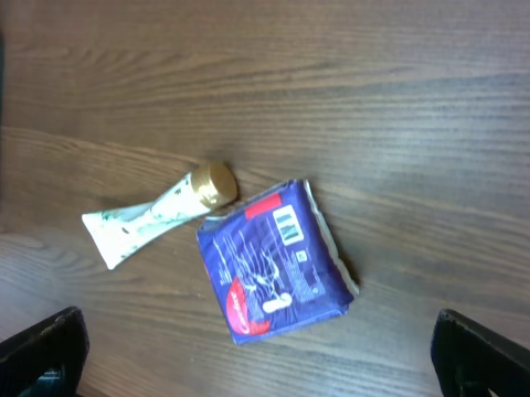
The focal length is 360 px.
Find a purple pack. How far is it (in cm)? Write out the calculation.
Location: (284, 286)
Edge pixels: (251, 201), (300, 326)
Span in pixels = √((300 − 251)² + (326 − 201)²) = 134 px
Actual span ≈ 12.4 cm
Distance = focal length × actual span / span in pixels = 360 × 12.4 / 134 = 33.3 cm
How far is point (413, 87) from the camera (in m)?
0.332
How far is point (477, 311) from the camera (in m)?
0.320
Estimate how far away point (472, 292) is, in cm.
32.2
